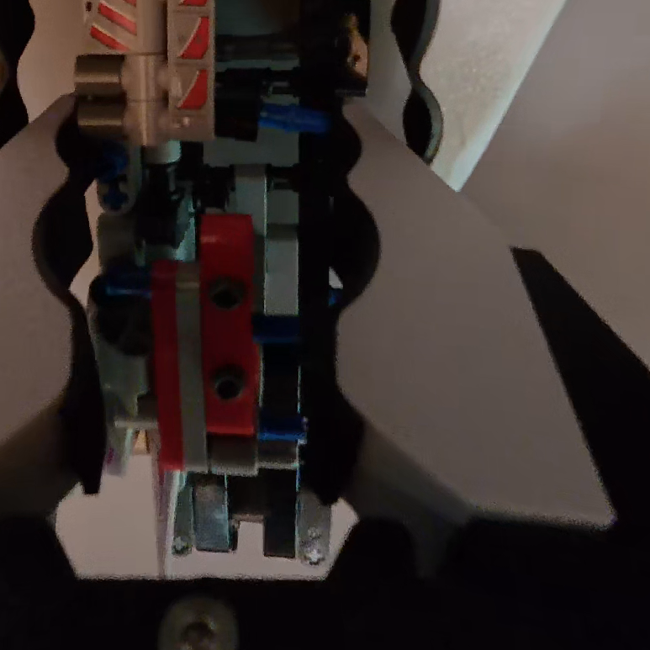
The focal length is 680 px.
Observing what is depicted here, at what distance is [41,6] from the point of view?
0.161 m

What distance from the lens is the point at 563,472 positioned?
0.076 metres

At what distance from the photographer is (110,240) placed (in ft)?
0.415

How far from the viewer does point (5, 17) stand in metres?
0.094

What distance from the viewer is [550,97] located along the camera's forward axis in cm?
18.2

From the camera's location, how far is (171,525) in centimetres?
16.4
